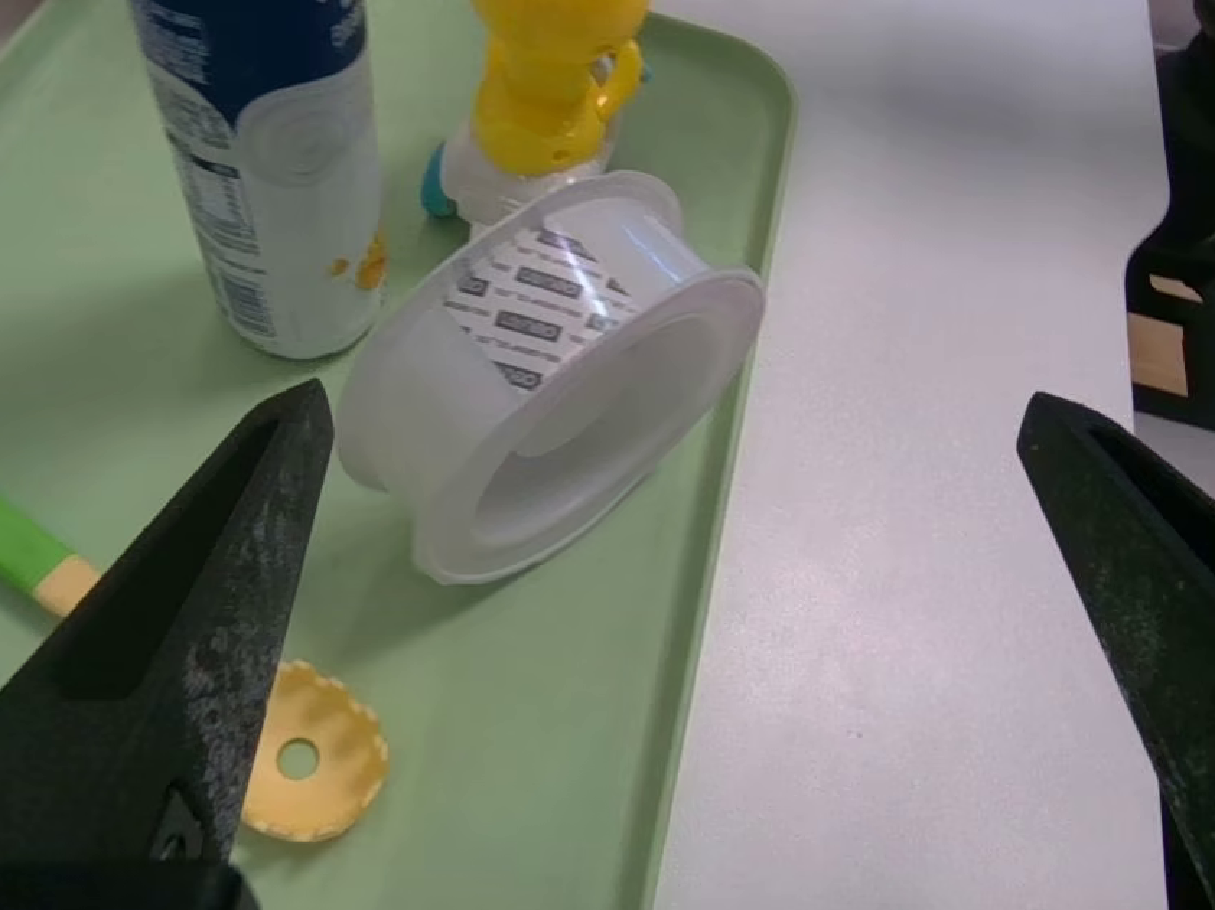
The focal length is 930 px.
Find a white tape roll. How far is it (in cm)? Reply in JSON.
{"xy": [547, 364], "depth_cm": 18.4}
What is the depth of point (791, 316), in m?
0.328
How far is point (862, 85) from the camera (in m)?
0.395
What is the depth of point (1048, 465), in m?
0.117
